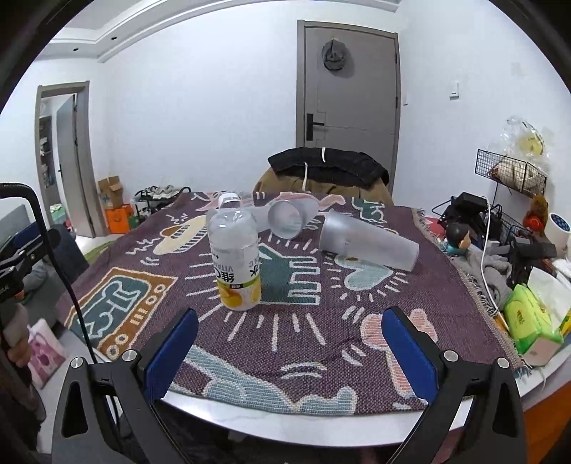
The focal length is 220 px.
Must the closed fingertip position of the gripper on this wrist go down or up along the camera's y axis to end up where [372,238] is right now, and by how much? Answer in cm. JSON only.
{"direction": "up", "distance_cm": 4.8}

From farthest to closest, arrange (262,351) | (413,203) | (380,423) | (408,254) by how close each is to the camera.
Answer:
(413,203) → (408,254) → (262,351) → (380,423)

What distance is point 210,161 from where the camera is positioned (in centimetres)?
185.1

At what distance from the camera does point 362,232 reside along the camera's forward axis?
384 mm

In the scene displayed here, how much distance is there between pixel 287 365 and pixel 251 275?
0.394ft

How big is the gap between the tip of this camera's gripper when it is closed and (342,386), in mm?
144

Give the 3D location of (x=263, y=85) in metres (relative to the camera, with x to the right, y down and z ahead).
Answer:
(-0.212, -1.345, 1.482)

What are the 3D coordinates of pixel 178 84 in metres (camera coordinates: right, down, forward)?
(-1.036, -1.522, 1.464)

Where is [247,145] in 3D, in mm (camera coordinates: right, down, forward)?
(-358, -874, 1763)

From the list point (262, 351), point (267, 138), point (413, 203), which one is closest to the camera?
point (262, 351)

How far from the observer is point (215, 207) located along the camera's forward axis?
0.67 m

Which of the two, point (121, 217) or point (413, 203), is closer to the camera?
point (413, 203)

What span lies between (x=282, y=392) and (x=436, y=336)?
22.0cm

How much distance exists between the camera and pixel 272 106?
157.7 cm

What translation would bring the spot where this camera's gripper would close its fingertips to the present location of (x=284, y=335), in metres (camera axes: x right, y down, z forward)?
(-0.006, 0.078, 0.133)

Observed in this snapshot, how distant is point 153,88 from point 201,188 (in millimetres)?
1252

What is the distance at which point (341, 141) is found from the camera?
5.481ft

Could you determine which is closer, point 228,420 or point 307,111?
point 228,420

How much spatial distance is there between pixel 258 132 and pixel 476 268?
1821mm

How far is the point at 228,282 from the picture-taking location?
10.65 inches

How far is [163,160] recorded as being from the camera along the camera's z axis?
1860 mm

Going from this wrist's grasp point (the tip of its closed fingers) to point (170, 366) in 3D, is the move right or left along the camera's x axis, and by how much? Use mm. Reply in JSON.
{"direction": "left", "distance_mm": 51}

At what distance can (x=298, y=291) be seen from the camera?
33.8 centimetres

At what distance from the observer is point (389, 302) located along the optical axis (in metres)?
0.30

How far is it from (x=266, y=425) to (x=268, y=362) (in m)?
0.08

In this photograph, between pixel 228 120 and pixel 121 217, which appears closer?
pixel 228 120

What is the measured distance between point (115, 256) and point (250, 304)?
35.8cm
